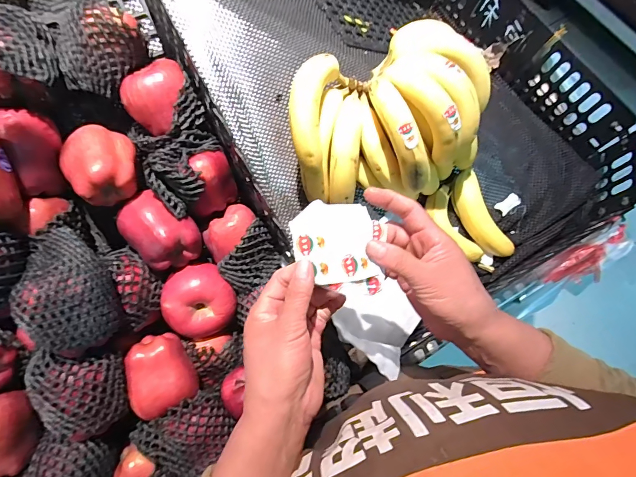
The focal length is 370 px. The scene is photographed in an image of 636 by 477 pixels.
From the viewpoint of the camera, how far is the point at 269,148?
1.797 feet

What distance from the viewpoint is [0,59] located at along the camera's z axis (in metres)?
0.362

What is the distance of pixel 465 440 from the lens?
7.92 inches

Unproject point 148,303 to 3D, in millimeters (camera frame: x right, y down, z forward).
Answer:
(-209, 80, 456)

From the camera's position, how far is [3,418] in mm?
383

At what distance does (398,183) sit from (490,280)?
28.6 cm

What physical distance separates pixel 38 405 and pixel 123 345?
10.3 cm

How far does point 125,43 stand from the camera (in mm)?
415

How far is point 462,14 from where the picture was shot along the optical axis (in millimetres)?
883

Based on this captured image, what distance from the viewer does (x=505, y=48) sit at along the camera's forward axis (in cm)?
82.6

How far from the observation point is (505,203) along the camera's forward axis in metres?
0.686

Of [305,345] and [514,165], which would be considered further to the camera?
[514,165]

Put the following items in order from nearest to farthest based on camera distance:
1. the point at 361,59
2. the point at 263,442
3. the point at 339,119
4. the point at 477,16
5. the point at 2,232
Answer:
the point at 263,442 < the point at 2,232 < the point at 339,119 < the point at 361,59 < the point at 477,16

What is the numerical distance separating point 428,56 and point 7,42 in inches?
18.45

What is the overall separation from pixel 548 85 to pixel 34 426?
1068mm

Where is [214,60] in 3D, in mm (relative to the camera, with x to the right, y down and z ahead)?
(-144, -248, 508)

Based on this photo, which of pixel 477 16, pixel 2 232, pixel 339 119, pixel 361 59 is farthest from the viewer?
pixel 477 16

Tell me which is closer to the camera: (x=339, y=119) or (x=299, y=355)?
(x=299, y=355)

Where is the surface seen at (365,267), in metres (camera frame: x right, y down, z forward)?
(0.043, 0.026, 0.330)

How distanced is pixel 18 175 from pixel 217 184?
21.4 cm

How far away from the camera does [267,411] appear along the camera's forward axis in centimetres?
27.9

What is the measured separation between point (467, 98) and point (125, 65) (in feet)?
1.378
